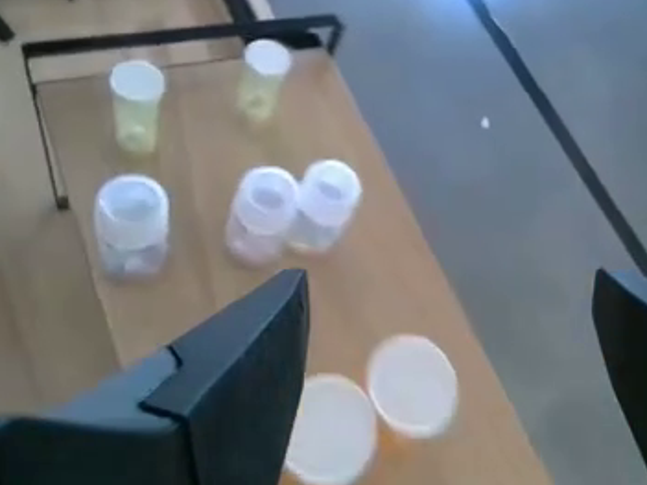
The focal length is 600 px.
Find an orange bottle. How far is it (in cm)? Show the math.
Pixel: (408, 382)
Opposite edges: (411, 334), (411, 437)
Apparent size = 437 − 334 = 103 px
True size ≈ 4.7 cm
Distance = focal length × true size / apparent size = 600 × 4.7 / 103 = 27.4 cm
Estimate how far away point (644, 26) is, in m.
2.66
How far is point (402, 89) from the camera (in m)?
1.91
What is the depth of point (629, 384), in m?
0.09
